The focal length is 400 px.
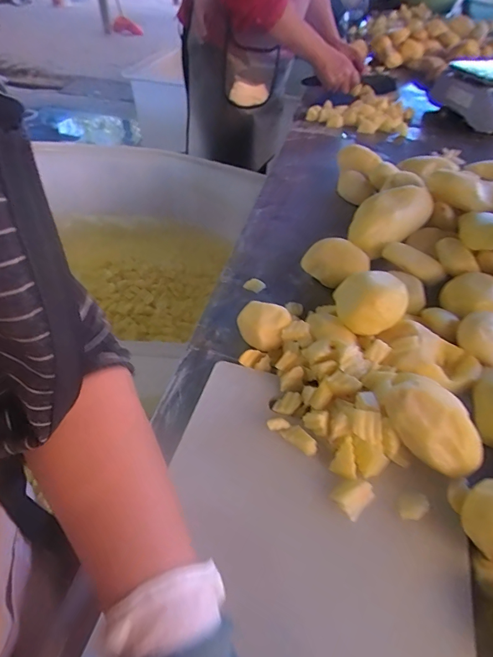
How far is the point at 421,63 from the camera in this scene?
1206 mm

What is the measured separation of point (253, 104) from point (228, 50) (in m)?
0.145

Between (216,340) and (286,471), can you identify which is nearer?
(286,471)

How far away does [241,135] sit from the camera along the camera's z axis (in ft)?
3.821

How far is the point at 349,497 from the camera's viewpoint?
1.105 feet

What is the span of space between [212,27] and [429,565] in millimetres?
1160

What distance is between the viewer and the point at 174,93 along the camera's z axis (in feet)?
5.501

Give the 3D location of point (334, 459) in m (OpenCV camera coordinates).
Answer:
(0.079, 0.118, 0.362)

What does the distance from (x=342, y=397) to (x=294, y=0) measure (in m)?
1.081

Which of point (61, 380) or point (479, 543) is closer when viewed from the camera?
point (61, 380)

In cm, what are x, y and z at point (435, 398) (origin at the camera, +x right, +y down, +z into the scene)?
(16.0, 5.9, 34.1)

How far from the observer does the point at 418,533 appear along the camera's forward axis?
1.061 feet

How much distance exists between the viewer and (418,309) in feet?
1.595

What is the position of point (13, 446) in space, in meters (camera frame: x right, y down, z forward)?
(-0.117, 0.059, 0.202)

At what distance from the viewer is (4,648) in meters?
0.277

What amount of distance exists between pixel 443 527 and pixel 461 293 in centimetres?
27.1

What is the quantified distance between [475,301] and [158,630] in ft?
1.443

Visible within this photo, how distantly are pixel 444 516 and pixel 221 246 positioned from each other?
3.050ft

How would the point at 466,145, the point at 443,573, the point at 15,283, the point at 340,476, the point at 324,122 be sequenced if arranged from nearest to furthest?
the point at 15,283
the point at 443,573
the point at 340,476
the point at 466,145
the point at 324,122

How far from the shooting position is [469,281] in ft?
1.623

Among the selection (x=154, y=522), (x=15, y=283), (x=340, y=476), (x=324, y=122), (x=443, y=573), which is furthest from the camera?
(x=324, y=122)

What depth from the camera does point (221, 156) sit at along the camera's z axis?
1213mm

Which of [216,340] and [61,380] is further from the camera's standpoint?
[216,340]
